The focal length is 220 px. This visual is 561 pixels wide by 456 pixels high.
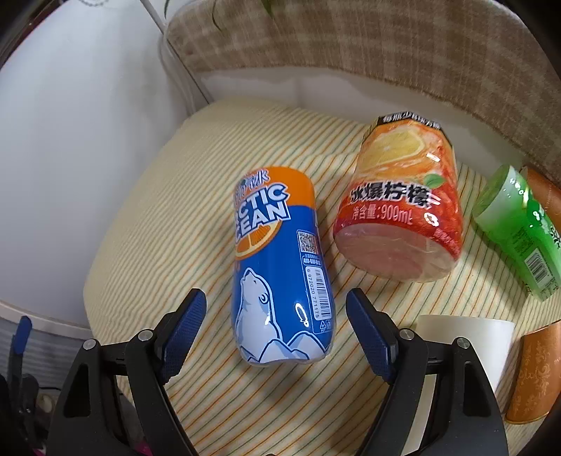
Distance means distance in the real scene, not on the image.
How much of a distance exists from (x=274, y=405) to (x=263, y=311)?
0.109m

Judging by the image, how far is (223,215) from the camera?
224mm

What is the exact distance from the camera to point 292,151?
0.236 meters

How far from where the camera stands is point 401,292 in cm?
14.6

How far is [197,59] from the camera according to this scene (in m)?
0.275

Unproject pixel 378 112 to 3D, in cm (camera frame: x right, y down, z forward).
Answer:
(12.2, -14.5, 20.9)

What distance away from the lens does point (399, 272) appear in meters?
0.115

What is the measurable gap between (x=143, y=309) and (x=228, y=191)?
0.172 m

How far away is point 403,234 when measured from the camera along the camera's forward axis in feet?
0.276

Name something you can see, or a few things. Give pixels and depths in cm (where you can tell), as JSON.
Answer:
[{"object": "red-orange lemon cup", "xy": [400, 210], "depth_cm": 8.3}, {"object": "white cup", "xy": [495, 345]}, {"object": "striped cushion", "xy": [168, 196], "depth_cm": 26.8}, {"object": "green cup", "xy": [515, 228]}]

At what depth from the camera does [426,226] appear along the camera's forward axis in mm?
76

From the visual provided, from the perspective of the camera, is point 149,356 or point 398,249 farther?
point 398,249

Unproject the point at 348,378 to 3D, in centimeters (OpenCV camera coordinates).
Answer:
(5.5, 11.2, 13.1)

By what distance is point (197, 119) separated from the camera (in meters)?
0.339

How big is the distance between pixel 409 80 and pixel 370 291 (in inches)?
8.19

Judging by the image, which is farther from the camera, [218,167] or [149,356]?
[218,167]

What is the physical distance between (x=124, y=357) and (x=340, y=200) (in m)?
0.197

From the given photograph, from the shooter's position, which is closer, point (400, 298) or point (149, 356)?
point (149, 356)
